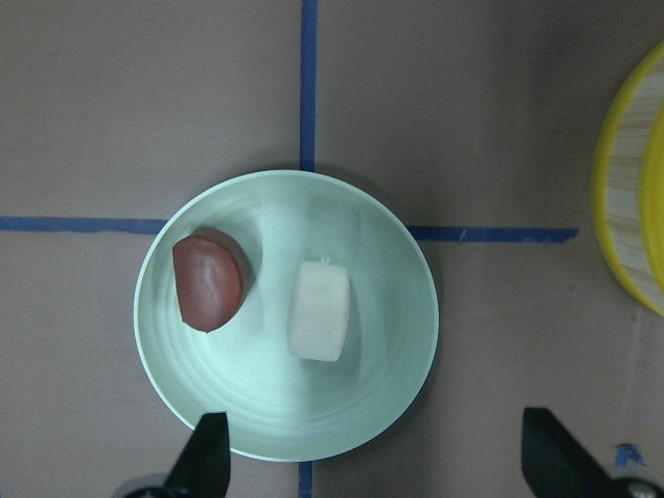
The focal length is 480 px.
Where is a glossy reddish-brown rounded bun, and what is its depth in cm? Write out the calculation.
Pixel: (213, 270)
Edges: (207, 228), (218, 327)
Apparent size = √((218 − 207)² + (327 − 228)²) = 100 px
Real size ≈ 6.3 cm
Depth = focal length × real size ÷ apparent size = 480 × 6.3 ÷ 100 = 30.2 cm
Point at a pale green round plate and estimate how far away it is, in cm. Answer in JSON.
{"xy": [296, 410], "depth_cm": 34.9}
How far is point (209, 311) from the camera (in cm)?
30.0
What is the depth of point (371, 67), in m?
0.309
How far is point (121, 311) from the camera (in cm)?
34.3
